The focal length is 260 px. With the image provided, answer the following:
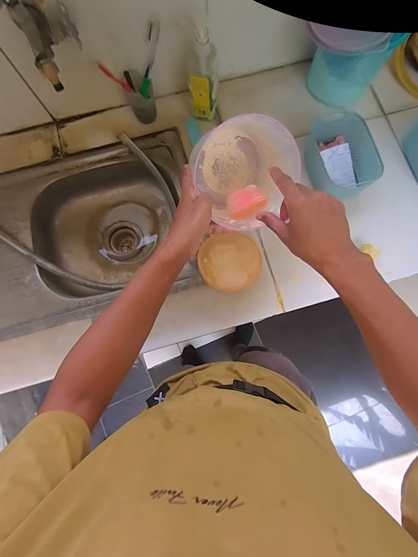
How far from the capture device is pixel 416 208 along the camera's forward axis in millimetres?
580

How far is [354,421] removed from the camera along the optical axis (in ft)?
4.034

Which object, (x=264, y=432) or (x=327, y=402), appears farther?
(x=327, y=402)

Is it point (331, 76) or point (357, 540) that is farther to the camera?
point (331, 76)

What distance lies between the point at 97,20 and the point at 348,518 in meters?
0.785

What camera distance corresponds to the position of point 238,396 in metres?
0.380

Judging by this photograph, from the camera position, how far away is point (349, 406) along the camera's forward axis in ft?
4.104

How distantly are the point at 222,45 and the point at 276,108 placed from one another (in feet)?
0.615

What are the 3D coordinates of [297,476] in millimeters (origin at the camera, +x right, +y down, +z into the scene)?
(80, 179, 237)

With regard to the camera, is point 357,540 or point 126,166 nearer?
point 357,540

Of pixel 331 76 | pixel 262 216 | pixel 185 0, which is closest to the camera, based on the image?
pixel 262 216

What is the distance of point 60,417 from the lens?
0.920 ft

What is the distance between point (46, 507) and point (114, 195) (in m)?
0.673

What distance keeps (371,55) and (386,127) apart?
0.540 feet

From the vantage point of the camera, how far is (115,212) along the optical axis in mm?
725

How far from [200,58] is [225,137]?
0.185 meters

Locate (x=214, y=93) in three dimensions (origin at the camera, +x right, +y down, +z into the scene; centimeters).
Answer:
(1.1, -41.3, 58.5)

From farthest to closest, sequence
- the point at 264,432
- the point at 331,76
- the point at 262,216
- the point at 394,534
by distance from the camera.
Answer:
the point at 331,76 → the point at 262,216 → the point at 264,432 → the point at 394,534

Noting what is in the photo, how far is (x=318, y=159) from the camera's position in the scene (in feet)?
1.796

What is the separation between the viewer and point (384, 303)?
0.292m

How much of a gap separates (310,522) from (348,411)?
1.295 meters

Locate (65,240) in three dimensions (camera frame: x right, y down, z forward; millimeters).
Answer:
(-392, -104, 717)

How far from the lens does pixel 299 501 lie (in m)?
0.205
